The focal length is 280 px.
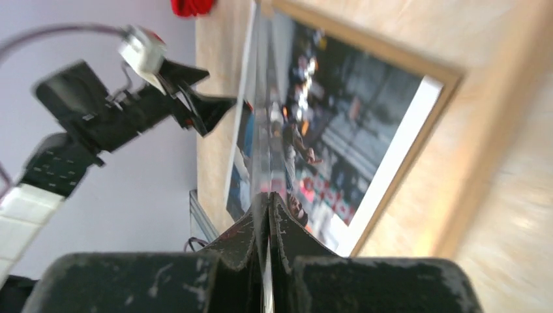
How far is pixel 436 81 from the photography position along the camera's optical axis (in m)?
0.207

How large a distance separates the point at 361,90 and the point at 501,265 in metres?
0.171

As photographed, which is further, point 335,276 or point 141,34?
point 141,34

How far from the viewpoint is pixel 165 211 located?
2.713ft

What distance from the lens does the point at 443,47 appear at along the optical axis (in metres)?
0.200

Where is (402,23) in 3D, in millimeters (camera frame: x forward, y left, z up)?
(223, -100, 108)

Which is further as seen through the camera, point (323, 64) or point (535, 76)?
point (323, 64)

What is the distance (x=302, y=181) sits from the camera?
364mm

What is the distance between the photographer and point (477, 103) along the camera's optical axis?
18.8cm

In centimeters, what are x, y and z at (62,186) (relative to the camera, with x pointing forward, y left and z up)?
(36.3, 27.9, -3.7)

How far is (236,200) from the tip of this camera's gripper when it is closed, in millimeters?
415

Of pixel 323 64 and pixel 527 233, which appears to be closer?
pixel 527 233

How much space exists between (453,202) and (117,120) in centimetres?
40.1

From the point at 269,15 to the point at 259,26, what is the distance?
0.096 ft

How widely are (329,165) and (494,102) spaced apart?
16.5cm

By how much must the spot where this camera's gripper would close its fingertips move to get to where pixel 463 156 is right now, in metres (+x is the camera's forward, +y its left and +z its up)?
(0.051, -0.138, 0.022)

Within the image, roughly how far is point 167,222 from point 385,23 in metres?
0.803

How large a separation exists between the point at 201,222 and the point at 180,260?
2.605 ft

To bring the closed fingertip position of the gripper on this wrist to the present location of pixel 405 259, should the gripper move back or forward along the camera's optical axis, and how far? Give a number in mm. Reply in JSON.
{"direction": "back", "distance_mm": 116}

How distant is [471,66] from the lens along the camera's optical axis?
188 mm

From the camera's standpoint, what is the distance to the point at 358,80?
0.265 meters

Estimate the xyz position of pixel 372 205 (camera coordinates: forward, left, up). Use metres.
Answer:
(0.275, -0.094, -0.046)

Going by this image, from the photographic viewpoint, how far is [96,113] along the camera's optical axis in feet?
1.219

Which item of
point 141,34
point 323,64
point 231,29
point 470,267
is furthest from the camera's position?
point 231,29

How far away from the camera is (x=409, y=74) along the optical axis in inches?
8.79

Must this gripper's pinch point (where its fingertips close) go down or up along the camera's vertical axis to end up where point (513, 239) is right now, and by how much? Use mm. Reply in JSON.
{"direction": "down", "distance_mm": 33}

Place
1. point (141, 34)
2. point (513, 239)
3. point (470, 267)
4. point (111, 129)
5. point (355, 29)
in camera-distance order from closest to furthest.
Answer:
point (513, 239)
point (470, 267)
point (355, 29)
point (141, 34)
point (111, 129)
